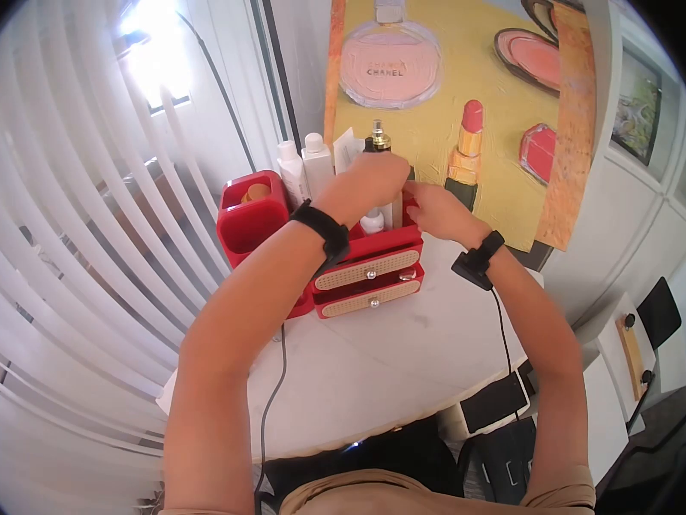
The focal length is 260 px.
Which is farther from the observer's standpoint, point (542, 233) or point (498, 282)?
point (542, 233)

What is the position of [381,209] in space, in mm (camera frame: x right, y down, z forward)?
(66, -80, 436)

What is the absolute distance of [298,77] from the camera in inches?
38.05

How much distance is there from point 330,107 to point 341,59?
20.7 cm

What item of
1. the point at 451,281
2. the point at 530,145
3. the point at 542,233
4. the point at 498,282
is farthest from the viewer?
the point at 542,233

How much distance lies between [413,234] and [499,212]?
498 mm

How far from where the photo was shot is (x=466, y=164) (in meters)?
0.748

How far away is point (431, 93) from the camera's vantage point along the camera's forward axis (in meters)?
0.724

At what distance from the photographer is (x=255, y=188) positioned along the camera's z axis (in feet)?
1.412

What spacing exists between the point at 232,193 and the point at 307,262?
0.891ft

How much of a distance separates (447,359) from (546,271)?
82.0cm

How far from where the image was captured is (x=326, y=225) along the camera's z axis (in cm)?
26.1

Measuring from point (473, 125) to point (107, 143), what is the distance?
1059 millimetres

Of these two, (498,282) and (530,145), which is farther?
(530,145)

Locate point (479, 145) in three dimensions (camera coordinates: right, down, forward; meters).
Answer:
(0.442, -0.364, 0.709)

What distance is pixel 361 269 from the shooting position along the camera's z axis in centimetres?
46.4

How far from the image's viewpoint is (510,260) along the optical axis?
297 millimetres

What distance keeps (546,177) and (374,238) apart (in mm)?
674

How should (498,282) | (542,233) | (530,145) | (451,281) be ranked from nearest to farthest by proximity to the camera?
(498,282) → (451,281) → (530,145) → (542,233)

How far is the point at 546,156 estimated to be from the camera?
0.610 m

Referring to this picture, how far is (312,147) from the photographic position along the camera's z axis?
1.401ft

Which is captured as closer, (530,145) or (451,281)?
(451,281)

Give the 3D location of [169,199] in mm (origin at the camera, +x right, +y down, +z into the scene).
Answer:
(-521, -185, 658)
